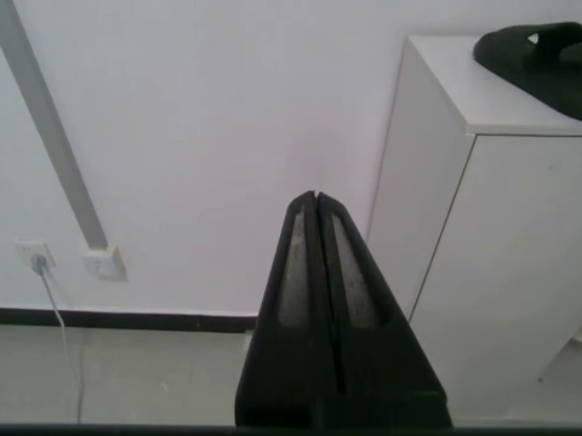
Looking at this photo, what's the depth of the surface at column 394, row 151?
Approximately 62.7 cm
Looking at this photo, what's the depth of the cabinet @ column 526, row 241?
Approximately 44.9 cm
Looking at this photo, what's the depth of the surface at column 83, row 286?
Approximately 97.8 cm
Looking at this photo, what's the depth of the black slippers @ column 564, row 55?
Approximately 44.0 cm
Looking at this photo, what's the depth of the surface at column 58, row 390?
Approximately 96.1 cm
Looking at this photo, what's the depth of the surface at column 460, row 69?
Approximately 46.2 cm
